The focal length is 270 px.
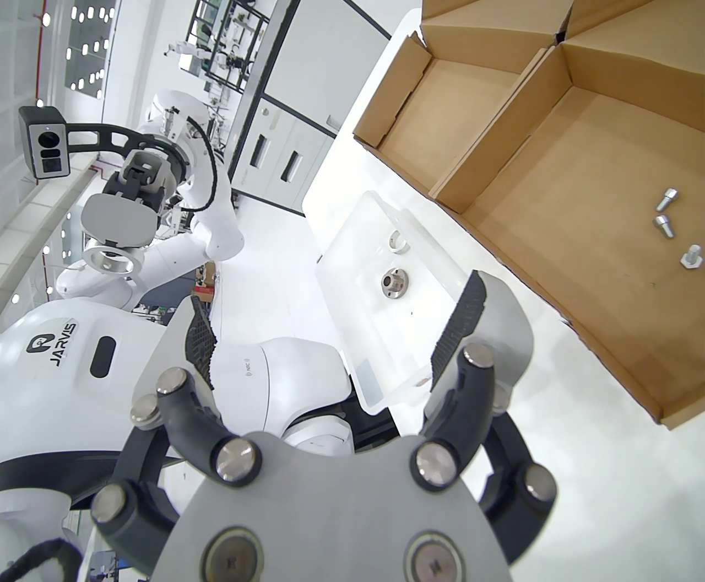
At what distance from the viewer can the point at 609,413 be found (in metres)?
0.219

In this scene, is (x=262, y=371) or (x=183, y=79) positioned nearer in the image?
(x=262, y=371)

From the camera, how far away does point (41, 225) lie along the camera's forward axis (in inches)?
179.65

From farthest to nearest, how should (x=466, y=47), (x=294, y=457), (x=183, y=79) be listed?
(x=183, y=79)
(x=466, y=47)
(x=294, y=457)

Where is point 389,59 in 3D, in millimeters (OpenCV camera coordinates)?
(131, -548, 622)

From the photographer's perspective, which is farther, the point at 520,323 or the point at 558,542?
the point at 558,542

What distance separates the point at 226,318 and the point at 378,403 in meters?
4.192

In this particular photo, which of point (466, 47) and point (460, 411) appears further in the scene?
point (466, 47)

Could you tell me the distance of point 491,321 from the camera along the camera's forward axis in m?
0.078

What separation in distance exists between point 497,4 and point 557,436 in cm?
60.1

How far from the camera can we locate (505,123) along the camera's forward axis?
30.7 cm

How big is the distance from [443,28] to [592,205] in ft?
1.286

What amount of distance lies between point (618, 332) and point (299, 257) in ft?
8.686

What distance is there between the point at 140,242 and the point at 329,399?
17.41 inches

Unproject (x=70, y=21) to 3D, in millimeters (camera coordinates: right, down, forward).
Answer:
(-4252, -4197, 3662)

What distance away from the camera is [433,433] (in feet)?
0.202

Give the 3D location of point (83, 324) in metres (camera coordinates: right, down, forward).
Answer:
(-0.376, 0.064, 0.383)

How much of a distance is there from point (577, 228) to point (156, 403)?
38.0cm

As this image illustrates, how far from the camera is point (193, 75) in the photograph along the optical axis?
4.304 m

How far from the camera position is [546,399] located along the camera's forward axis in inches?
10.41

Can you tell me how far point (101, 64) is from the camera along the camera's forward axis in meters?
4.222

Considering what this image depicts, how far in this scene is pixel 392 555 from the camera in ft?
0.149

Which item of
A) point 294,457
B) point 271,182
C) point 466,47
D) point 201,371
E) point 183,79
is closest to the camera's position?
point 294,457
